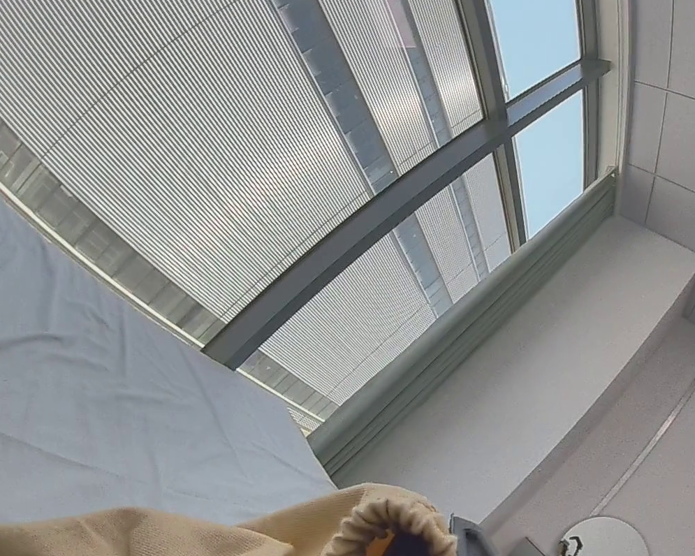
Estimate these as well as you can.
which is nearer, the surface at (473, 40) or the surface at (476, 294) The surface at (473, 40) is nearer.
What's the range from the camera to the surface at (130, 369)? About 81 centimetres.
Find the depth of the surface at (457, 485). The depth is 168 centimetres.
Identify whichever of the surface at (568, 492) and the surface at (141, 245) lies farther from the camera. Farther: the surface at (568, 492)
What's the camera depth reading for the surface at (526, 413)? 175 centimetres or so.
